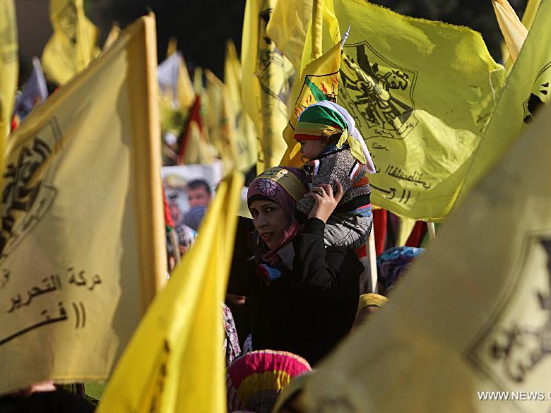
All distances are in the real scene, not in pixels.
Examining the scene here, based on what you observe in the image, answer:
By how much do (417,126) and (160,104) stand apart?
61.9ft

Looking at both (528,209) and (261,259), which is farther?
(261,259)

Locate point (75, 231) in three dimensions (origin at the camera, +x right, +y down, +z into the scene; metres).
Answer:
(-0.53, 0.07, 4.88)

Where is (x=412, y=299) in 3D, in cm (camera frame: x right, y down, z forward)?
(27, 19, 367)

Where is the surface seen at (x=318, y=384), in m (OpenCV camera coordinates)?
(0.09, 0.36, 3.73)

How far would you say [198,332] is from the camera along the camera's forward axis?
4175mm

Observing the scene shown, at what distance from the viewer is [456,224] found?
3673 mm

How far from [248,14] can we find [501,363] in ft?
23.9

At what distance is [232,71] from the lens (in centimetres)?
2417

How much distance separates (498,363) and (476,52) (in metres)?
6.16

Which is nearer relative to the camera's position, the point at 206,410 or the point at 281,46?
the point at 206,410

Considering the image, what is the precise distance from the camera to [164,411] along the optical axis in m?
4.04

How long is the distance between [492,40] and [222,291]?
37.7 m

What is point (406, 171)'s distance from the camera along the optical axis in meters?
9.28

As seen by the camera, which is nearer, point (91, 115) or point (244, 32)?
point (91, 115)

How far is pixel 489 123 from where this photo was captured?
688cm

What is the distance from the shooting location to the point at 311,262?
6.11 m

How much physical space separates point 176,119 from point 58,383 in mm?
23398

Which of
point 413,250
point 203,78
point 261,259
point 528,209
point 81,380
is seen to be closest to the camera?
point 528,209

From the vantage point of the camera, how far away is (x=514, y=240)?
3.58 metres

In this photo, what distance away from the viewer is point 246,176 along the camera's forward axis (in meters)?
24.9

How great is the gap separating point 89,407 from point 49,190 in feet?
1.99

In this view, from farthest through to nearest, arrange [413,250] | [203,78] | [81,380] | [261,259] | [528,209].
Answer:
[203,78] → [413,250] → [261,259] → [81,380] → [528,209]
